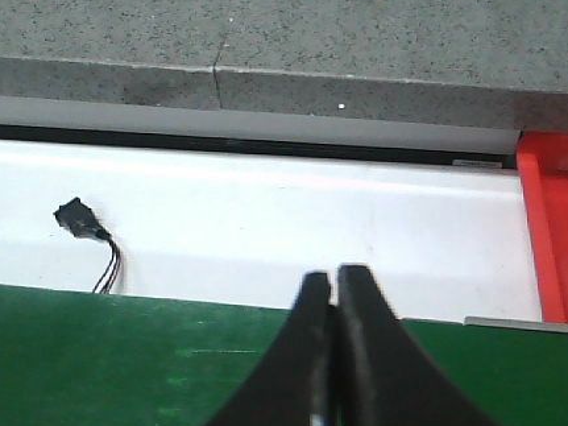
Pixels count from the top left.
Input: How far apart are the fingertips and the small black plug at 75,216? Round it. Say it as you would aloud.
Output: forty centimetres
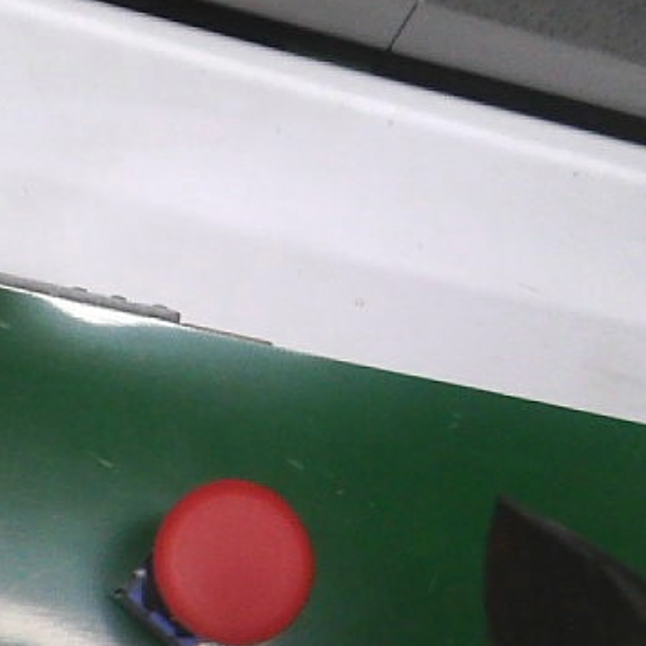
Input: How far apart are the fingertips and the red button at 233,548? Round it. Say it as you would aloud.
Output: nine centimetres
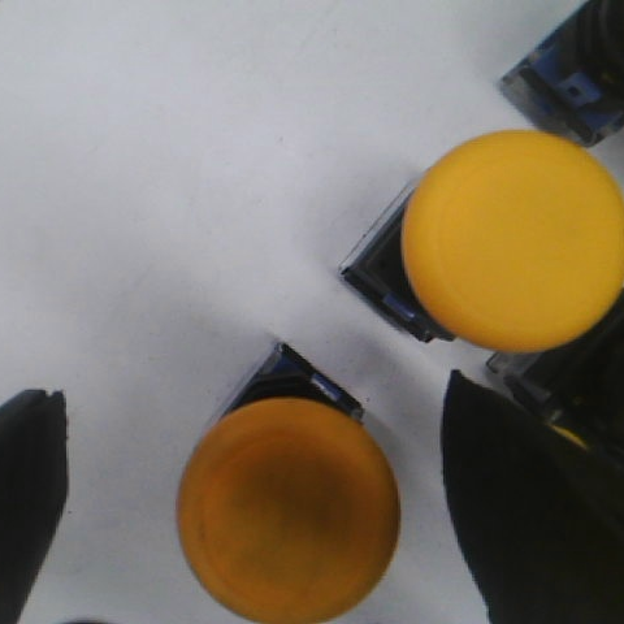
Input: How far apart are the fingertips and the yellow button at 518,237? Round it. Say it as you would aloud.
Output: six centimetres
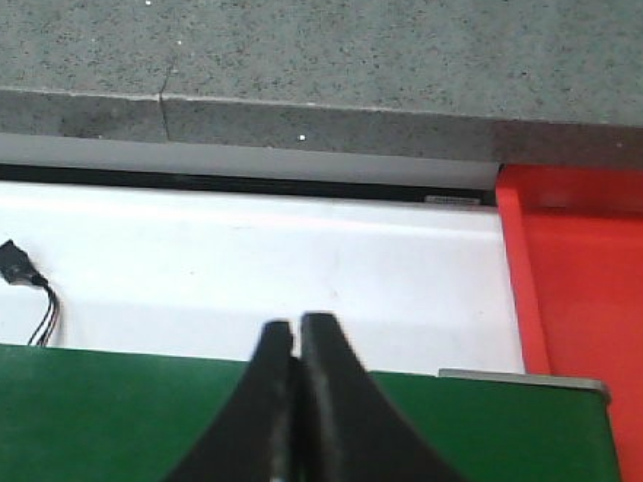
Input: How far apart are the fingertips and the small black plug at 8,259? Round it. Say it as you would aloud.
Output: forty centimetres
